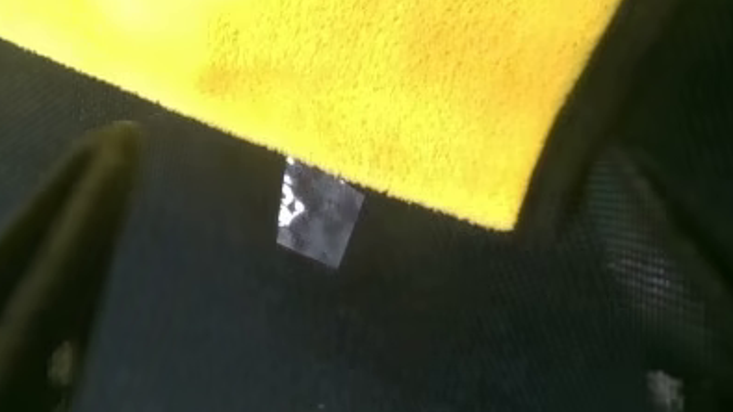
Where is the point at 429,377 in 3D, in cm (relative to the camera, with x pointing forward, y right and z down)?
(16.2, 1.6, 4.5)

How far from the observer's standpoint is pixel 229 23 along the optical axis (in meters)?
0.126

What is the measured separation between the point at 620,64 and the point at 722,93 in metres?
0.019

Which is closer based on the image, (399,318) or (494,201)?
(494,201)

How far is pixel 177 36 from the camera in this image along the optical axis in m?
0.130

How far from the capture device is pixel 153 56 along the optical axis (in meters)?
0.133

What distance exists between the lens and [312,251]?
0.153m

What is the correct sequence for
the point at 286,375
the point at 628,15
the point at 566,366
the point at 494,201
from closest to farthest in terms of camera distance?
the point at 628,15, the point at 494,201, the point at 566,366, the point at 286,375

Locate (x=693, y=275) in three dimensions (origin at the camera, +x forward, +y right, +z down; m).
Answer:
(0.092, 0.047, 0.010)

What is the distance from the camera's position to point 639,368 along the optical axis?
5.77 inches

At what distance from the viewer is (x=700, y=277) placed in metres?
0.092

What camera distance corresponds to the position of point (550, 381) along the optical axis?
0.505ft

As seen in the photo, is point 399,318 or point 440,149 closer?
point 440,149

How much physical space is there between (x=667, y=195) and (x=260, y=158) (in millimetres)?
85

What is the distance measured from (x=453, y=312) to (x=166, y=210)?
3.10 inches

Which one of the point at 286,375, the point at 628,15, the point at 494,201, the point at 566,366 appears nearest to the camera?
the point at 628,15

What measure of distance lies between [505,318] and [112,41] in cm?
11.4

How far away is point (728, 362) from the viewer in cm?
8.4

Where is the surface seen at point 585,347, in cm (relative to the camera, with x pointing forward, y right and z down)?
(14.7, 5.0, 3.3)

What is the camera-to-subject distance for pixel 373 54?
0.122 m

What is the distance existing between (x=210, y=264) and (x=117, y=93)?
0.169 feet

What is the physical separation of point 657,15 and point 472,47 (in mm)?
32

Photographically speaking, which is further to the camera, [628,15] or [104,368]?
[104,368]
